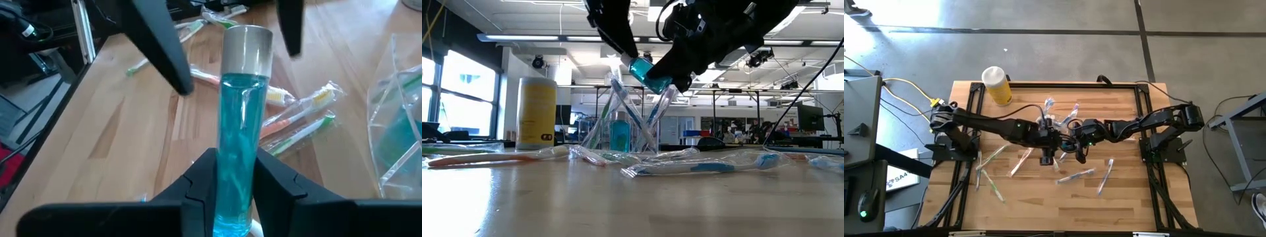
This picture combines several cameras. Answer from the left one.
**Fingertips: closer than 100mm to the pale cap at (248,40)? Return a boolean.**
true

